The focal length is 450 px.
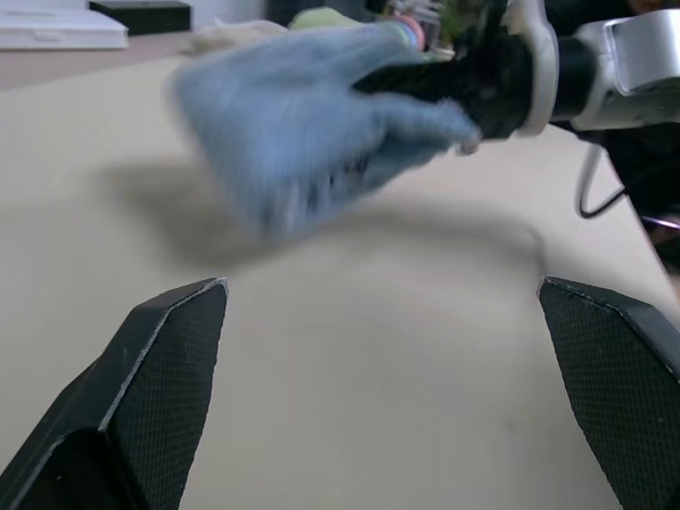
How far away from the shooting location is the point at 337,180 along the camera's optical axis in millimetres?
248

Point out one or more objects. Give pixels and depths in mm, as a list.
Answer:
- towel (309, 116): 240 mm

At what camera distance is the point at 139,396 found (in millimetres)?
62

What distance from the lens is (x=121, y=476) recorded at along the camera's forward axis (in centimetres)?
5.9

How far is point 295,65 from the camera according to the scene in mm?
269

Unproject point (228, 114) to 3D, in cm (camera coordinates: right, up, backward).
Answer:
(-5.8, 7.4, -23.6)

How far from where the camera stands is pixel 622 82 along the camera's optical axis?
26.1 centimetres

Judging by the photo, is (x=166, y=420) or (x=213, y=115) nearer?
(x=166, y=420)

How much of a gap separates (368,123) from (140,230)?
0.465 ft

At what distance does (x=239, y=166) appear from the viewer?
224mm

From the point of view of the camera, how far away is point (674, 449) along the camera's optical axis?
0.200 ft

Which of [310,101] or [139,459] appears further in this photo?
[310,101]

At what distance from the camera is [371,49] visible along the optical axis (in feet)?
0.95

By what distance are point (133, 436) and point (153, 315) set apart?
0.064ft

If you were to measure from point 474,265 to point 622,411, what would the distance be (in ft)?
0.76

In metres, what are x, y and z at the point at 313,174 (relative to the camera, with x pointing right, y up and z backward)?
(-0.014, 0.042, -0.234)
